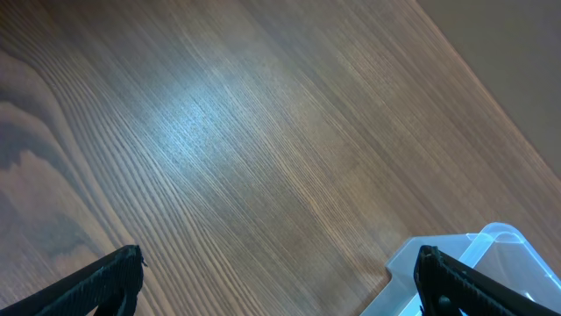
- How far from the camera would you say the pale sheen at [197, 118] is (millimetres)?
= 373
- Depth-wise, which is further back, the surface at [398, 15] or the surface at [145, 132]?
= surface at [398, 15]
- Which is farther from the spot the photo was taken from, the surface at [310, 71] or the surface at [432, 244]?
= surface at [310, 71]
- Could you work out the distance between the surface at [310, 71] and the pale sheen at [197, 118] (millimetres)?
= 178
